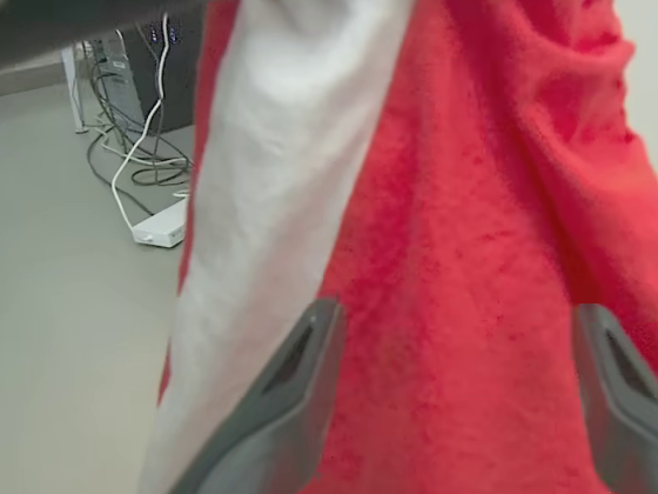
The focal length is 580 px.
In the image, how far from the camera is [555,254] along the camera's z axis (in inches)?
3.94

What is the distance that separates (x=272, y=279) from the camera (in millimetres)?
110

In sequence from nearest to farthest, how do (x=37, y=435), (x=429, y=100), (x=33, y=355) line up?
(x=429, y=100) → (x=37, y=435) → (x=33, y=355)

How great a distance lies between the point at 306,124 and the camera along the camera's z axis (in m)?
0.10

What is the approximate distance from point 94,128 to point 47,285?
961 millimetres

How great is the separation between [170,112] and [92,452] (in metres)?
1.35

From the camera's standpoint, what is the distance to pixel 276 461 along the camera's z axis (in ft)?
0.24

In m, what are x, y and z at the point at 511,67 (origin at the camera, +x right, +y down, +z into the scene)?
(0.029, -0.029, 0.090)

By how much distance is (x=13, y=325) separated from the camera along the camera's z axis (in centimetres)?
108.8

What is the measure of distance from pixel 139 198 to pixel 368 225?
1.49m

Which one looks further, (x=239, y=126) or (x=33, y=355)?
(x=33, y=355)

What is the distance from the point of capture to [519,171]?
0.320 feet

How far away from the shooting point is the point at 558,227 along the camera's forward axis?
0.323 feet

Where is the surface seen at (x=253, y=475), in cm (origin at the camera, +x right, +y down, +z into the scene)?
(-0.9, 2.7, 6.9)

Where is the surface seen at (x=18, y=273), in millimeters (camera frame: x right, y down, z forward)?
(-589, 56, 1257)

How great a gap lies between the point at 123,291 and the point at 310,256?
1096 millimetres

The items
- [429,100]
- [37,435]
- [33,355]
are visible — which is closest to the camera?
[429,100]

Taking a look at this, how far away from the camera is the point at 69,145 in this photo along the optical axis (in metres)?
1.93

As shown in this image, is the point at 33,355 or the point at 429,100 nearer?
the point at 429,100

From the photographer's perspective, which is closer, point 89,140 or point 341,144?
point 341,144

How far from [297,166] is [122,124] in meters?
1.99

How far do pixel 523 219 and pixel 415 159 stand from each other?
0.02 m

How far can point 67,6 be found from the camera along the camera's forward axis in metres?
0.08
